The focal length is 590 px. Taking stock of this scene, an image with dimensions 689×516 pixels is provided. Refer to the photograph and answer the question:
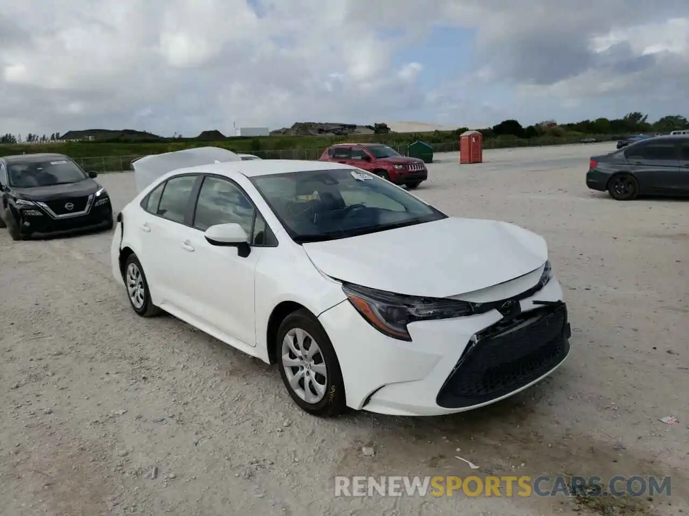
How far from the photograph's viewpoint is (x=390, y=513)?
292 centimetres

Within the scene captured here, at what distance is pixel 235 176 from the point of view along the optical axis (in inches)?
185

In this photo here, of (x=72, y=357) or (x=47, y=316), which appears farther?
(x=47, y=316)

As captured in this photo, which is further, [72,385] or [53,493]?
[72,385]

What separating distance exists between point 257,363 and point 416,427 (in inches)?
63.9

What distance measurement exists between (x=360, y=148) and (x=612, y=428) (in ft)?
59.0

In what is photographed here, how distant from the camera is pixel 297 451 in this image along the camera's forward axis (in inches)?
138

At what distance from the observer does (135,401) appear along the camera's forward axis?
4.22m

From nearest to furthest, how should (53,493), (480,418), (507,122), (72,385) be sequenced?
(53,493) → (480,418) → (72,385) → (507,122)

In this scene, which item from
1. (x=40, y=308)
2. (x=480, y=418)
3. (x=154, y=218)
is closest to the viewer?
(x=480, y=418)

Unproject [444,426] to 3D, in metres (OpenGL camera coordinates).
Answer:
(0.63, -1.06, -3.70)

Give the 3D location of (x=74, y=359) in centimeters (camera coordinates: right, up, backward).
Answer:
(-231, -87, -504)

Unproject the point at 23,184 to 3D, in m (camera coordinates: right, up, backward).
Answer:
(-6.49, 1.49, -11.92)

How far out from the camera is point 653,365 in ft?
14.4

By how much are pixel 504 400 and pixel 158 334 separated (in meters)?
3.26

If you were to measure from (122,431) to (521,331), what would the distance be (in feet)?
8.48

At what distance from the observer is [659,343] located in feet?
15.7

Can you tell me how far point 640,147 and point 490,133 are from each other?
2207 inches

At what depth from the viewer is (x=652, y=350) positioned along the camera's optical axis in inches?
183

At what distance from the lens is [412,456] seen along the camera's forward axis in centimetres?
338

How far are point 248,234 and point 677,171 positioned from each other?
11.8 m

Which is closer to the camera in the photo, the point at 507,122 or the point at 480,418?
the point at 480,418

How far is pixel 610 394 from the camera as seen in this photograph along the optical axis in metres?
3.97
